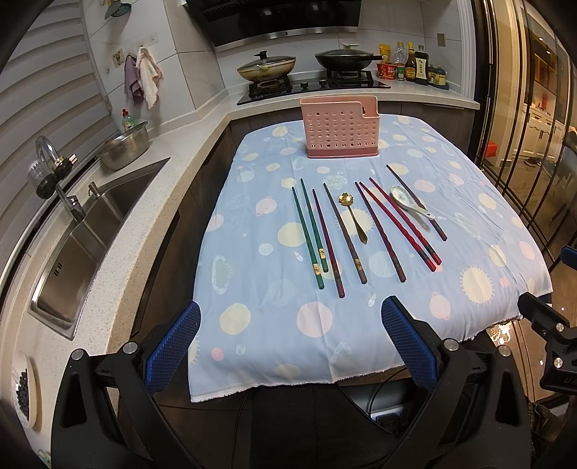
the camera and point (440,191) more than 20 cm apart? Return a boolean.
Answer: true
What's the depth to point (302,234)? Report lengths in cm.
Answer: Somewhere near 36.7 cm.
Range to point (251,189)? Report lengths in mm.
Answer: That's 478 mm.
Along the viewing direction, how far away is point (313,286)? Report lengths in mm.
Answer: 298 mm from the camera.
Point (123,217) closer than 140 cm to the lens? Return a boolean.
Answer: true
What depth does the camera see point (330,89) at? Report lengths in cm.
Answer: Approximately 85.6 cm.
